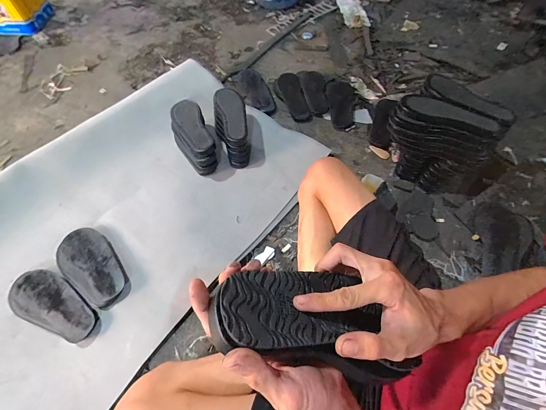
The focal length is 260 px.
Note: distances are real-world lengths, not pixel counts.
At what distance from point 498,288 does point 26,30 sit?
1841 mm

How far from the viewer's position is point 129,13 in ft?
4.134

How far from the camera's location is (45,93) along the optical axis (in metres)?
1.004

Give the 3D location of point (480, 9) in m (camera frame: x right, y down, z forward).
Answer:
(1.013, -0.952, 1.285)

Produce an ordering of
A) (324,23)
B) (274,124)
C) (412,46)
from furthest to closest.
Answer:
1. (324,23)
2. (412,46)
3. (274,124)

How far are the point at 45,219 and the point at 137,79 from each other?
0.660m

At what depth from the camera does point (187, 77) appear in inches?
37.51

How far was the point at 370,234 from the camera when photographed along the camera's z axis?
54.5 centimetres

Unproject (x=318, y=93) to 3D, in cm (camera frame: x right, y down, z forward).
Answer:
(17.6, -42.8, 101.4)

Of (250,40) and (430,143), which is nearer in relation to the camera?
(430,143)

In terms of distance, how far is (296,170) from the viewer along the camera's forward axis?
33.50 inches

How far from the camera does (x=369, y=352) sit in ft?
0.754

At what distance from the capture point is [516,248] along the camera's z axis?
705 millimetres

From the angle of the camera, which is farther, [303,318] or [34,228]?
[34,228]

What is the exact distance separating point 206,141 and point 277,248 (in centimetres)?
35.5

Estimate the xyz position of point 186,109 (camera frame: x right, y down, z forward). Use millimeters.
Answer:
(-264, -292, 805)

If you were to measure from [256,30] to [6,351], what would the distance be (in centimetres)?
144.5

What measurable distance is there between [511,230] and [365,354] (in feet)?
2.520

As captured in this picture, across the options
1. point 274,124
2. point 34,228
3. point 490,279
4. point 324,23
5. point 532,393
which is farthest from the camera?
point 324,23

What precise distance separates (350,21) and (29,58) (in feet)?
4.781

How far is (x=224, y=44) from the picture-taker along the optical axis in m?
1.285

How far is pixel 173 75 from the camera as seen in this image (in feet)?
3.085

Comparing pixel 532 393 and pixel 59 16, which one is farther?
pixel 59 16
